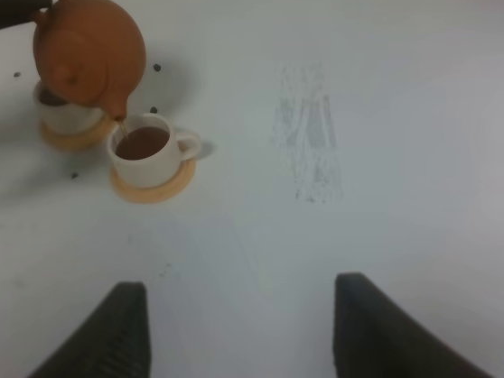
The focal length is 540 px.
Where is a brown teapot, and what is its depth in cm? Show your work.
Pixel: (89, 44)
Edge pixels: (35, 30), (143, 71)
Size in the image = sqrt((143 - 35)^2 + (71 - 30)^2) = 116 px
Actual size: about 7.7 cm
Depth = focal length * actual size / size in the image = 540 * 7.7 / 116 = 35.8 cm
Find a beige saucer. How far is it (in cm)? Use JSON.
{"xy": [75, 142], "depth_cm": 49.8}
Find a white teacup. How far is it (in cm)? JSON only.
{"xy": [147, 172], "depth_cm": 43.1}
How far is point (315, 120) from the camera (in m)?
0.483
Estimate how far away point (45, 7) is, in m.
0.377
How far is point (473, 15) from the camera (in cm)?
54.9
